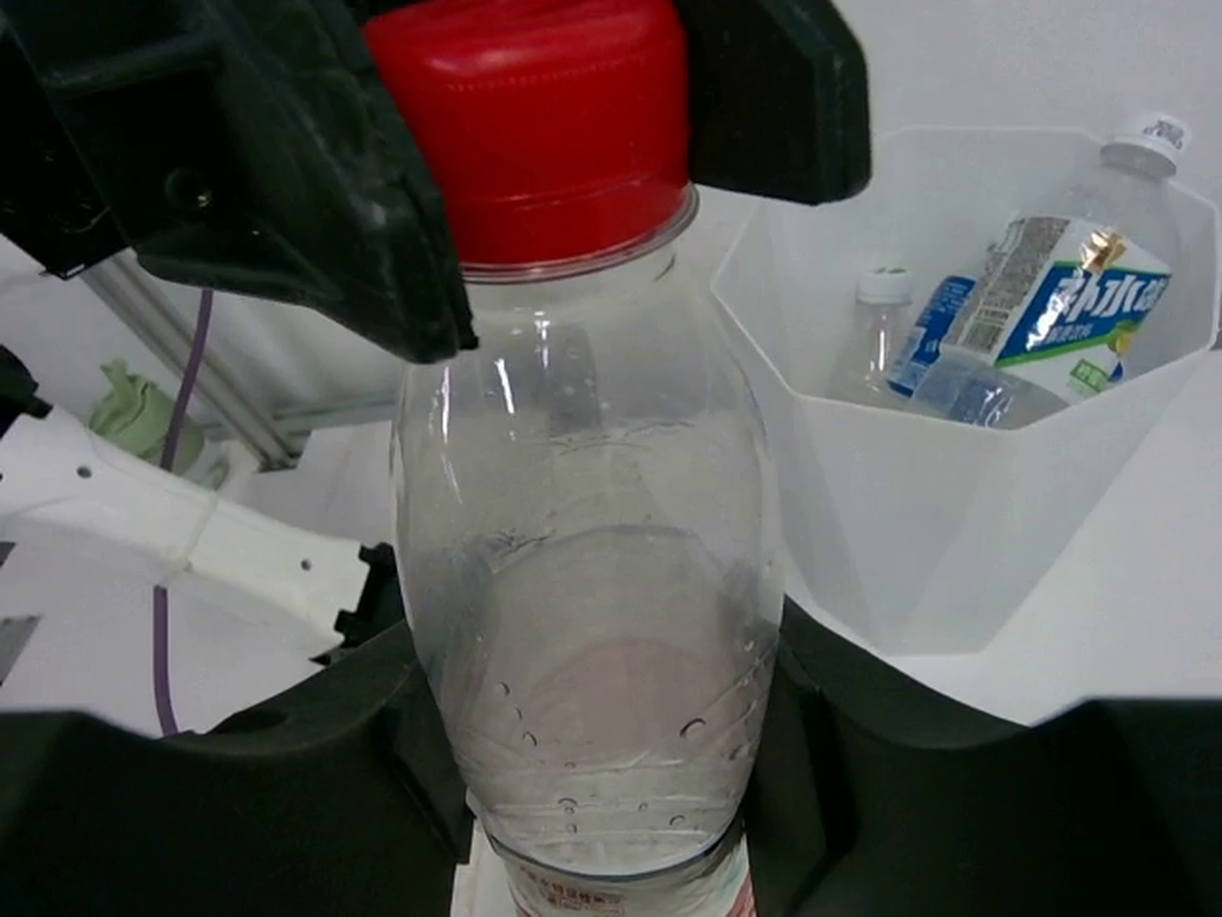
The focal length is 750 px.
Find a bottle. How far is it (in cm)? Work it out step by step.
Location: (1083, 266)
Edge pixels: (1004, 240), (1145, 316)
Size in the image = √((1145 - 1004)² + (316 - 240)²) = 160 px
Actual size ≈ 6.8 cm
Depth = focal length · actual size / size in the image = 750 · 6.8 / 160 = 31.9 cm
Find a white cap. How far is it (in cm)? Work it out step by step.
Location: (884, 285)
Edge pixels: (858, 286), (911, 286)
Size in the image = 911 - 858 = 53 px
Actual size ≈ 3.2 cm
Depth = focal length · actual size / size in the image = 750 · 3.2 / 53 = 45.3 cm
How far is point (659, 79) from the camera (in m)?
0.067
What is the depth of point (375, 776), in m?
0.069
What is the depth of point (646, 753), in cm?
9.3
